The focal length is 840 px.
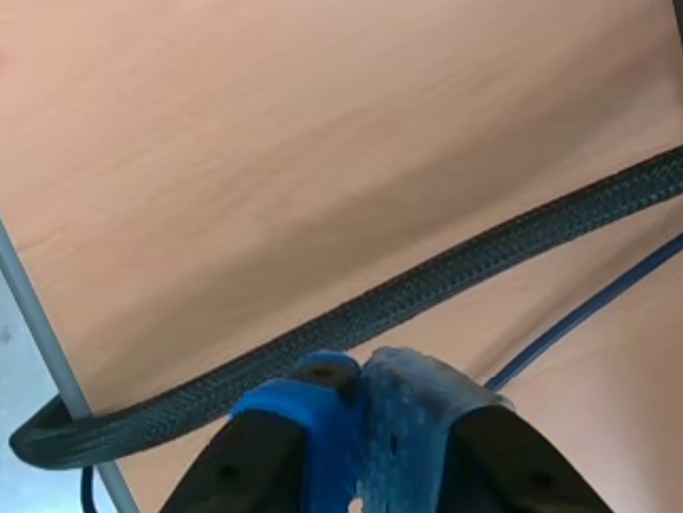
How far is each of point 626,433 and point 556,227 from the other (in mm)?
98

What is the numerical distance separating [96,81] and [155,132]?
24 mm

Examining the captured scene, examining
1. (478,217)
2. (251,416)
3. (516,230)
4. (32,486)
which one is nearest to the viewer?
(251,416)

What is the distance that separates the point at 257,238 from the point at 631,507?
0.180m

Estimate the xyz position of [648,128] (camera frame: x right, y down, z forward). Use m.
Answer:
(0.105, -0.043, 0.302)

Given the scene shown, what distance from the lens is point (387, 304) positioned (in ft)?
0.876

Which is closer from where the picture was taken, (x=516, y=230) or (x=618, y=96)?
(x=516, y=230)

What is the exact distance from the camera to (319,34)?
11.01 inches

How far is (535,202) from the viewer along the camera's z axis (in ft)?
0.981

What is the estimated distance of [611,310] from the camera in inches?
12.20

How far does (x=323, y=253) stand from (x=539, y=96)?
90 millimetres

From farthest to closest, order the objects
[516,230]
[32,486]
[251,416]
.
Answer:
[32,486], [516,230], [251,416]

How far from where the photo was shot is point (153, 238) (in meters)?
0.280

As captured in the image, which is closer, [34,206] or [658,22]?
[34,206]

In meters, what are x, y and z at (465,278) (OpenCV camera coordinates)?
(0.039, 0.008, 0.270)

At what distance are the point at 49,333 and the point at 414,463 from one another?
199 millimetres

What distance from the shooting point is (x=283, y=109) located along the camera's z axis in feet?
0.922

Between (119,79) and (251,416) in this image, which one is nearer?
(251,416)

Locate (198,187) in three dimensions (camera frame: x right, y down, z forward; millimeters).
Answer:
(-48, -23, 280)

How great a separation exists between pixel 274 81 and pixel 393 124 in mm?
42

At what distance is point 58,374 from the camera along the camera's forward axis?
0.281 meters

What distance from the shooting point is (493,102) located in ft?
0.958

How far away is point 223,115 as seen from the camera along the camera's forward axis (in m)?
0.278
